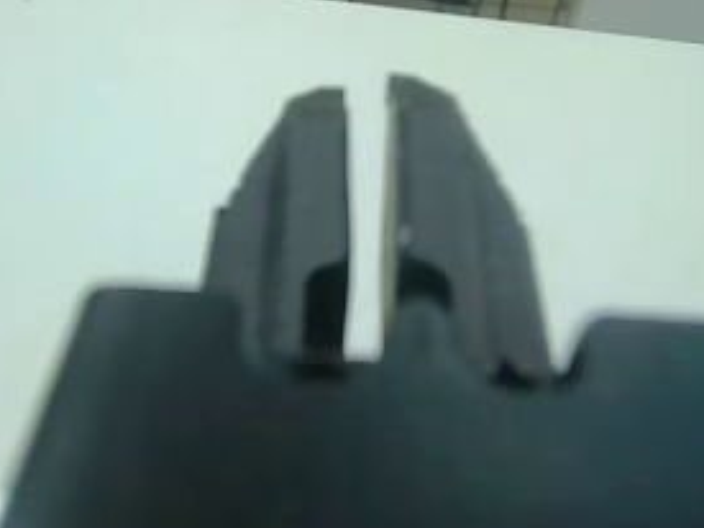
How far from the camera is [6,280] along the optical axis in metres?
0.29

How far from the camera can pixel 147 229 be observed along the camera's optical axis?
0.33 m

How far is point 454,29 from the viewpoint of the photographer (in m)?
0.67

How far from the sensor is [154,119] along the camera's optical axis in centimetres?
42.7

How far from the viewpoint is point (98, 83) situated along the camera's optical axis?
0.46 metres

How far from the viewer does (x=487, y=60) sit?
24.06 inches

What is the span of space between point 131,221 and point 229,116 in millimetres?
131

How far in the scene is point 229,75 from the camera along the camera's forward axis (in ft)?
1.65

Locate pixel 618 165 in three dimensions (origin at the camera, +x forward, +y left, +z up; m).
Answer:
(0.462, -0.165, 0.061)

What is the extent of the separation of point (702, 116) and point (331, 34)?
299mm

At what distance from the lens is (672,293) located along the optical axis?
1.140ft

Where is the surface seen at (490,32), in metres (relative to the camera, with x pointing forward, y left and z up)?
(0.679, -0.129, 0.215)

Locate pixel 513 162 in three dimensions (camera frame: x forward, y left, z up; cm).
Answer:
(44.5, -9.6, 6.0)

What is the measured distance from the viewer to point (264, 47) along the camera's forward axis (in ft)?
1.85
